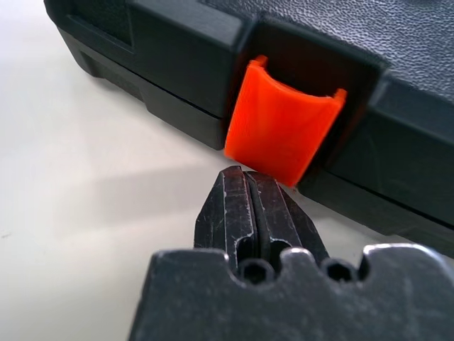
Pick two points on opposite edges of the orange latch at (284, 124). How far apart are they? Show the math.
Real size ≈ 2.7 cm
Endpoints: (235, 104), (323, 140)
Apparent size = √((323 - 235)² + (140 - 104)²) = 95 px
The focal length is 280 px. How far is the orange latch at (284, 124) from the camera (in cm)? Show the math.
Depth = focal length · real size / apparent size = 280 · 2.7 / 95 = 8.0 cm
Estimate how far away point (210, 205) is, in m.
0.07
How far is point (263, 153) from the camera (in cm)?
8.9
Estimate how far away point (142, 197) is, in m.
0.12
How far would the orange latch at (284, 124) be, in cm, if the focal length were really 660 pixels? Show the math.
Depth = focal length · real size / apparent size = 660 · 2.7 / 95 = 18.8 cm
